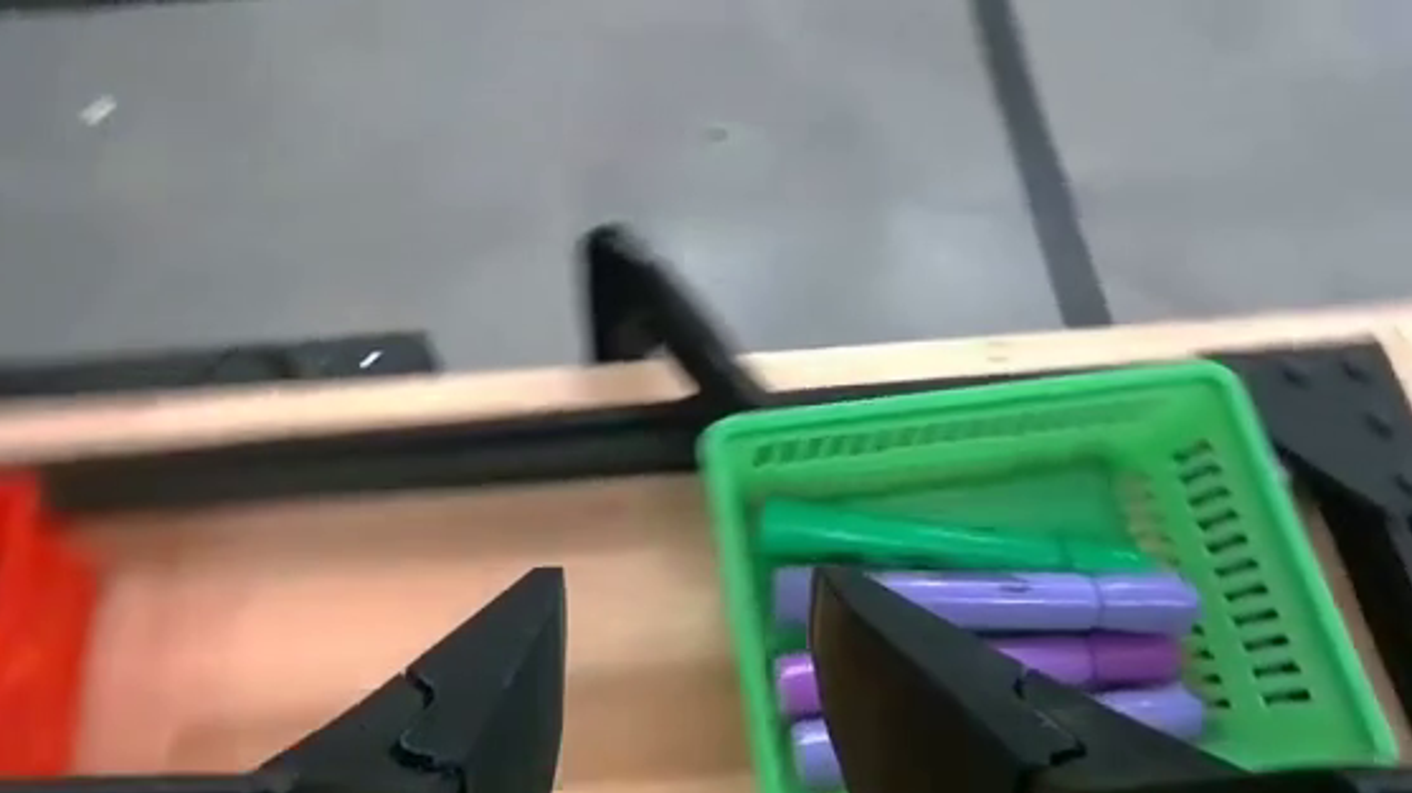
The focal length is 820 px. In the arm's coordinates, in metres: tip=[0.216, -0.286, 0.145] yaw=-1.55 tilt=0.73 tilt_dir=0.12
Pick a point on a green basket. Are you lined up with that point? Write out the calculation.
Green basket: pixel (1213, 543)
Spot straight below the gripper: (692, 698)
Error right in the picture ≈ 0.157 m
Error up in the picture ≈ 0.042 m
Picture right, in the arm's axes = (cos(yaw), sin(yaw)) = (cos(-1.55), sin(-1.55)) = (0.021, -1.000)
Picture up, in the arm's axes = (-sin(yaw), cos(yaw)) = (1.000, 0.021)
Move = error right · picture right + error up · picture up = 0.157 · (0.021, -1.000) + 0.042 · (1.000, 0.021) = (0.045, -0.156) m
Goal = tip + move = (0.216, -0.286) + (0.045, -0.156) = (0.261, -0.442) m
Length of the move = √(0.045² + (-0.156)²) = 0.162 m
Lined up (within 0.02 m)? 0.162 ≥ 0.02, so no
